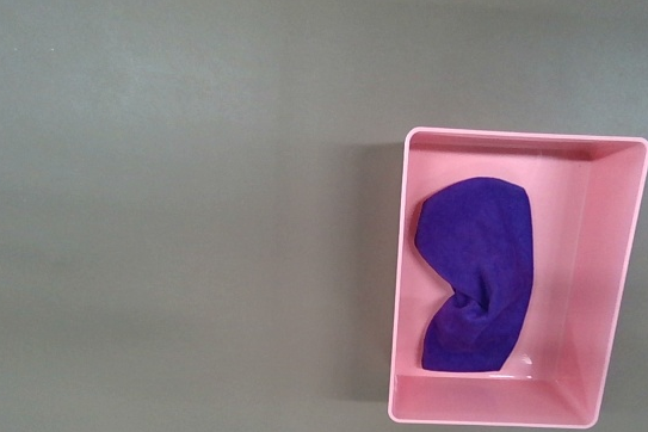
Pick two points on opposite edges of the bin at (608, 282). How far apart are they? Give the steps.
Real size ≈ 25.1 cm
Opposite edges: (398, 273), (623, 286)
Apparent size = √((623 - 398)² + (286 - 273)²) = 225 px
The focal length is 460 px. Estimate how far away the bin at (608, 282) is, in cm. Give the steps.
Depth = focal length × real size / apparent size = 460 × 25.1 / 225 = 51.3 cm
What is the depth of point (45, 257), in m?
0.581
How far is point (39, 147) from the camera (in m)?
0.545
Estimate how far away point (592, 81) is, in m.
0.523
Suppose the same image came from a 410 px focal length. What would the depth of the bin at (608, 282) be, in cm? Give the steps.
Depth = focal length × real size / apparent size = 410 × 25.1 / 225 = 45.7 cm
